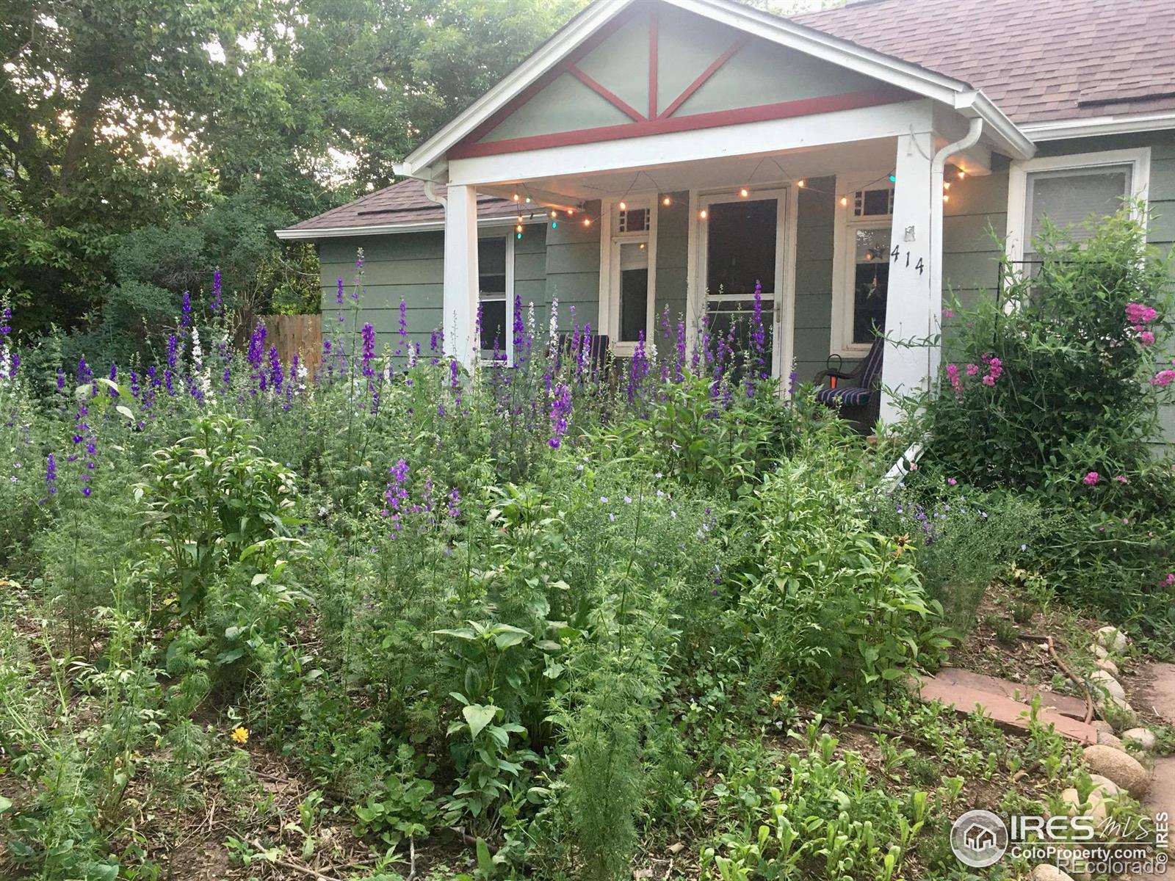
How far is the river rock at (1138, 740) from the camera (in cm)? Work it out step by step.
Edge pixels: (1123, 732), (1155, 743)
True size ~ 12.7 cm
Apparent size = sqrt((1155 - 1123)**2 + (743 - 732)**2) = 34 px
Focal length ~ 890 px
Distance from the camera = focal length * true size / apparent size = 890 * 12.7 / 34 = 332.4 cm
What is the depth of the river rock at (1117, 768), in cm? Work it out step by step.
Edge pixels: (1085, 748), (1149, 789)
True size ~ 25.3 cm
Apparent size = sqrt((1149 - 1085)**2 + (789 - 748)**2) = 76 px
Distance from the camera = focal length * true size / apparent size = 890 * 25.3 / 76 = 296.3 cm
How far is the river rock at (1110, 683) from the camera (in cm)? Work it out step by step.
Edge pixels: (1092, 672), (1125, 697)
True size ~ 17.3 cm
Apparent size = sqrt((1125 - 1092)**2 + (697 - 672)**2) = 41 px
Distance from the camera = focal length * true size / apparent size = 890 * 17.3 / 41 = 375.5 cm
